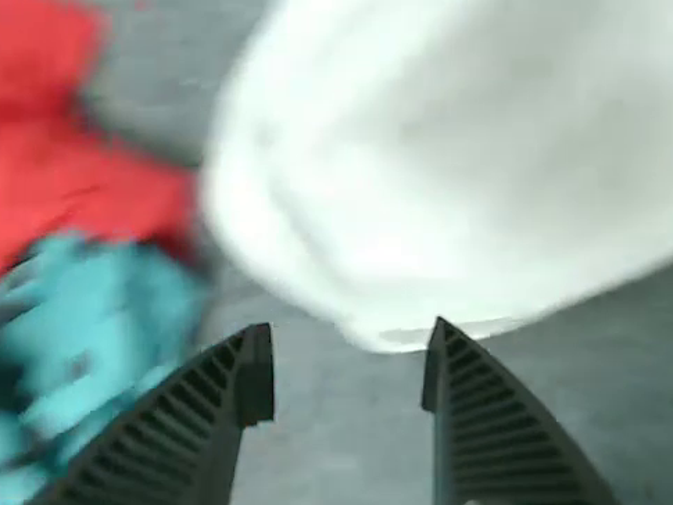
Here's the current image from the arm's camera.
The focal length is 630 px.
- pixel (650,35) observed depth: 21.5 centimetres
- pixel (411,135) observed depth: 22.7 centimetres
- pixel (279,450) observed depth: 24.0 centimetres
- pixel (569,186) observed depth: 22.2 centimetres
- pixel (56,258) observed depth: 20.5 centimetres
